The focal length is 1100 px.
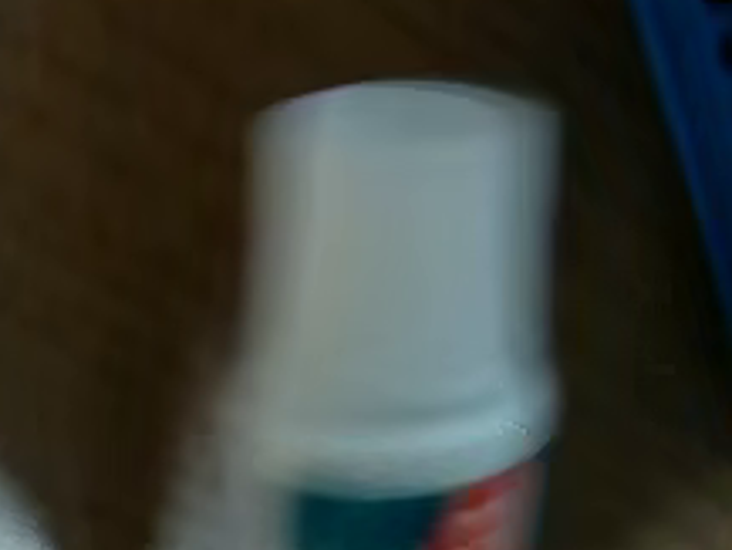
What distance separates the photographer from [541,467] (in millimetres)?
99

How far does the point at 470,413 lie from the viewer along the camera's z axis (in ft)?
0.293

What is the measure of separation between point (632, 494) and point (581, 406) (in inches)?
0.43

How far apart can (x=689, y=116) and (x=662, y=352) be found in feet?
0.075

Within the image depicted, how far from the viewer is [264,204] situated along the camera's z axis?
0.286 feet

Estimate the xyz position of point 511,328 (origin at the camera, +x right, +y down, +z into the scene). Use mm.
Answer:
(12, 5, 92)

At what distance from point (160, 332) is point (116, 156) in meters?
0.015

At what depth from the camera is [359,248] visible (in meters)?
0.086

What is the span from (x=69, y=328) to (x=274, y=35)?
0.093 feet

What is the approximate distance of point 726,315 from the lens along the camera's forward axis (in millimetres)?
93

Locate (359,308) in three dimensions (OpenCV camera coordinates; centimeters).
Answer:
(-0.1, 0.3, 8.7)

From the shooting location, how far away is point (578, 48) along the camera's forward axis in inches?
3.42

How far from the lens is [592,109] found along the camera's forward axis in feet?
0.291

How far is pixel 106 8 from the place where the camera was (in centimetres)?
8.1

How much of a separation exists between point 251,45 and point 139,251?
1.8 cm

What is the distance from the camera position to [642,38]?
0.286 ft

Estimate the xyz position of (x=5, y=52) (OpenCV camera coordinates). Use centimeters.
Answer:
(-2.7, -1.6, 8.0)
